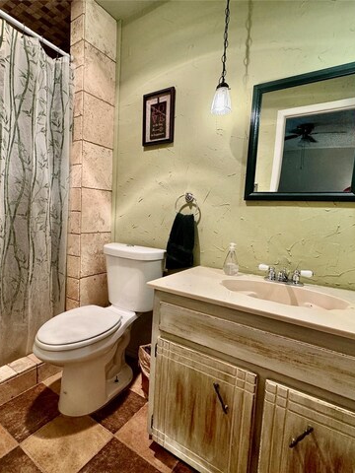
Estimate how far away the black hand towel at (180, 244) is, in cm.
140.4
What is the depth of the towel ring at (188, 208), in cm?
146.0
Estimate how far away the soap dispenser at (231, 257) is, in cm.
123.2
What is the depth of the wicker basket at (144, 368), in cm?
142.5
